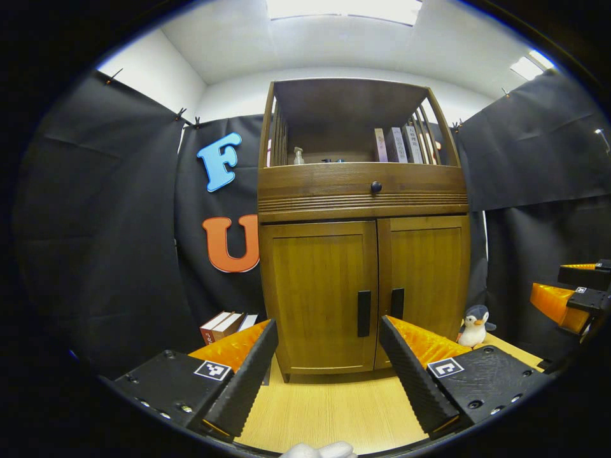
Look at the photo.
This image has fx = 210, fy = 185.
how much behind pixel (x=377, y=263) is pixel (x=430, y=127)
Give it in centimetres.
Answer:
11.2cm.
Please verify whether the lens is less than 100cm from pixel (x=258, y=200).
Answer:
Yes.
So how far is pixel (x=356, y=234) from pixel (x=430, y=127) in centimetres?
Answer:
58.8cm.
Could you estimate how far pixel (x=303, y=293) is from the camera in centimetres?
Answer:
47.9cm.
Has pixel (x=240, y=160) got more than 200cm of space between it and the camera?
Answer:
No.
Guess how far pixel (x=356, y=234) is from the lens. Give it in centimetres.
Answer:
46.9cm.
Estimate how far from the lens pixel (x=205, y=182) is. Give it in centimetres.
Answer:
98.9cm.
